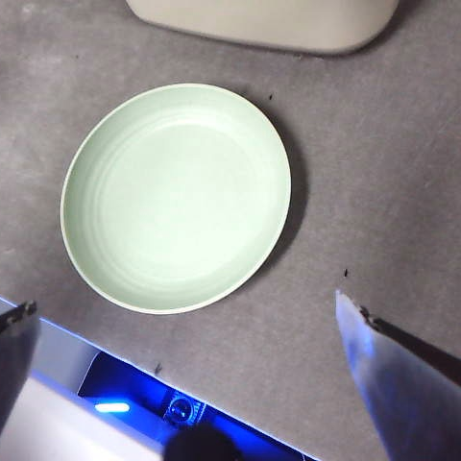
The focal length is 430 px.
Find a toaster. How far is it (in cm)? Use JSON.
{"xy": [262, 20], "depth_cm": 34.5}
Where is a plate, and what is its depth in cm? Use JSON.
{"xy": [176, 197], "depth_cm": 37.3}
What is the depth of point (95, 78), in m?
0.436
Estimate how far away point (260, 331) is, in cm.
32.9
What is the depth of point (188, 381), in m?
0.334
